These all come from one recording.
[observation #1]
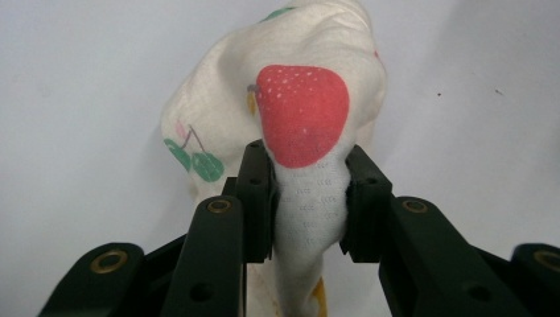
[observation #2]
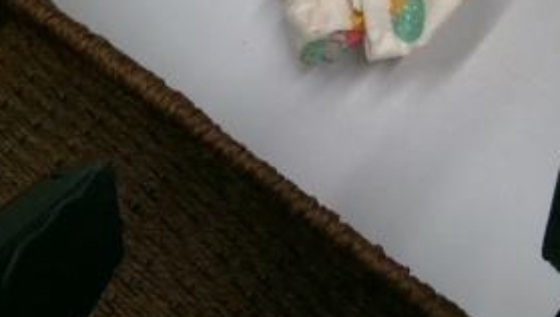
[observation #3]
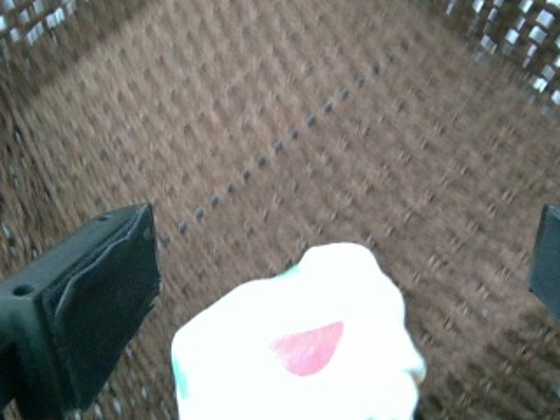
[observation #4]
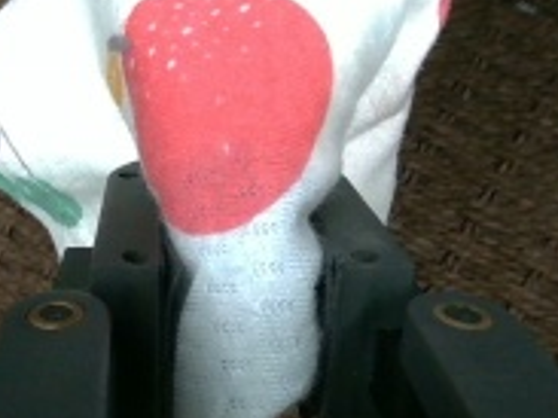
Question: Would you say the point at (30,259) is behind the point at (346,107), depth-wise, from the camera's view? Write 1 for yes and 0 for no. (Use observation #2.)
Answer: 0

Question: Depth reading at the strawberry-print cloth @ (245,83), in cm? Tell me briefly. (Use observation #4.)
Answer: Its depth is about 7.7 cm.

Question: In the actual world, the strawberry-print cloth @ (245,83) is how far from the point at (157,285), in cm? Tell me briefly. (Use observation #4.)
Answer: Best guess: 2.6 cm.

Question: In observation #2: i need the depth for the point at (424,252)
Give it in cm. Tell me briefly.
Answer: Roughly 21.1 cm.

